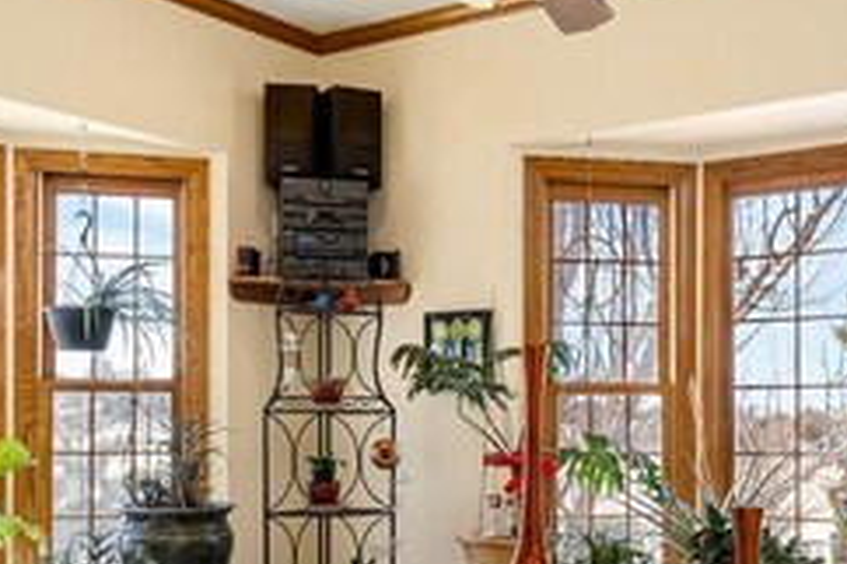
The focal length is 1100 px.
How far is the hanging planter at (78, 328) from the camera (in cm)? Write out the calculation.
Edge pixels: (48, 320), (115, 320)
True size ≈ 24.9 cm
Size in the image = 115 - 48 = 67 px
Distance from the camera = focal length · true size / size in the image = 1100 · 24.9 / 67 = 408.8 cm
